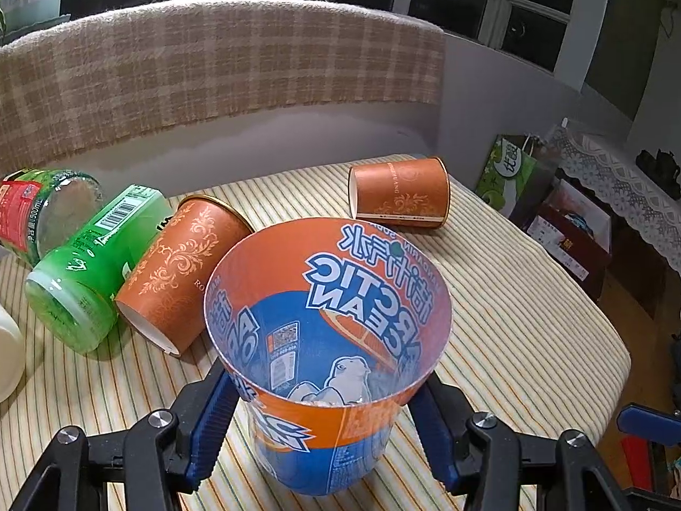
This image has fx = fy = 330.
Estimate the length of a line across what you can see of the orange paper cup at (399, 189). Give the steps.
Real size ≈ 6.0 cm
Edges: (399, 160), (399, 225)
Size in pixels = 225 - 160 = 65 px
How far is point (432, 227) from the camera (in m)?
0.303
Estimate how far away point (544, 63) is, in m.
1.189
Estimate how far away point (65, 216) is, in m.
0.178
